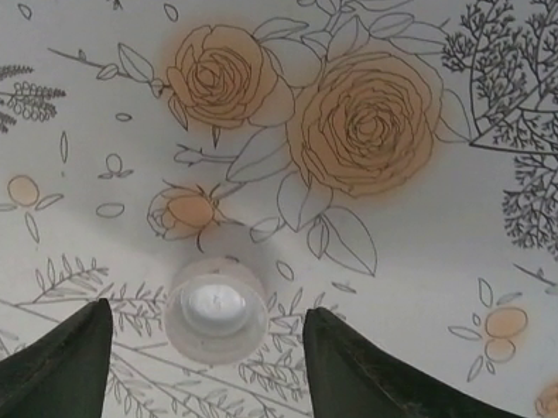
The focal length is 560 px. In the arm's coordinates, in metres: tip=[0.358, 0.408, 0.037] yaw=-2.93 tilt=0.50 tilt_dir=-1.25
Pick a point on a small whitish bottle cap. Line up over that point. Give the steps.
Small whitish bottle cap: at (215, 317)
Where the gripper would land: (212, 281)
Gap right in the picture ~ 0.001 m
Gap up in the picture ~ -0.013 m
Picture right, in the arm's axes = (cos(yaw), sin(yaw)) = (cos(-2.93), sin(-2.93)) = (-0.978, -0.210)
Picture up, in the arm's axes = (-sin(yaw), cos(yaw)) = (0.210, -0.978)
Move = gap right * picture right + gap up * picture up = 0.001 * (-0.978, -0.210) + (-0.013) * (0.210, -0.978) = (-0.004, 0.013) m
Goal = tip + move = (0.358, 0.408) + (-0.004, 0.013) = (0.354, 0.421) m
Length of the move = sqrt((-0.004)**2 + 0.013**2) = 0.014 m
Lined up already (within 0.02 m)? 0.014 < 0.02, so yes
